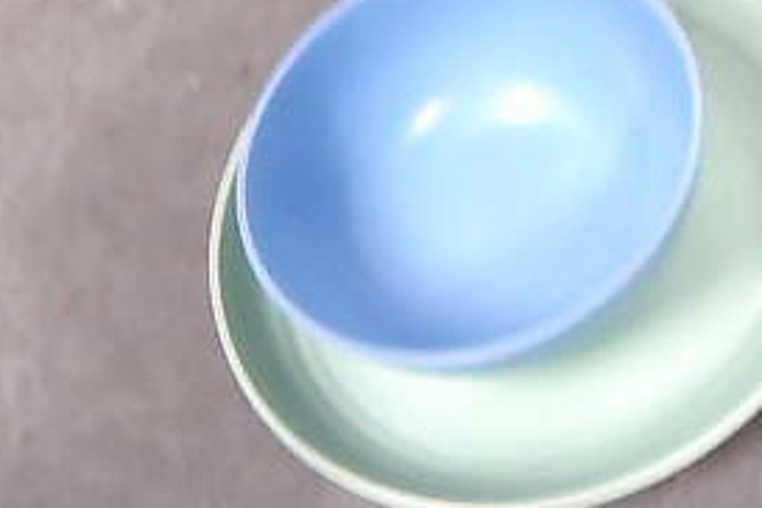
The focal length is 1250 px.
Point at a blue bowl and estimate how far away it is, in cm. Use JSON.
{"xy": [473, 146], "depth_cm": 41.7}
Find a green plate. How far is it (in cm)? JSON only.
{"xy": [579, 425], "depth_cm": 36.4}
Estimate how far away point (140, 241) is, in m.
0.448
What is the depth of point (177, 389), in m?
0.418
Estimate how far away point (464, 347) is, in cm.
36.3
